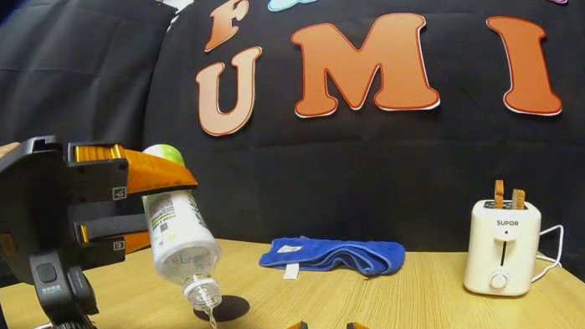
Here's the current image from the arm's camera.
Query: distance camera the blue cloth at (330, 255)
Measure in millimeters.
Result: 499 mm
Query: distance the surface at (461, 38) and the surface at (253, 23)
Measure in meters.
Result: 0.615 m
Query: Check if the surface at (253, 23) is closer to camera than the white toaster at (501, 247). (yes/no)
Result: No
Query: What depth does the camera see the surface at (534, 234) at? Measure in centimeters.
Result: 23.5 cm
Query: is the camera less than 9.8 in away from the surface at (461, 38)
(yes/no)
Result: No
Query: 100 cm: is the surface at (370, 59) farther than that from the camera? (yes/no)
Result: No
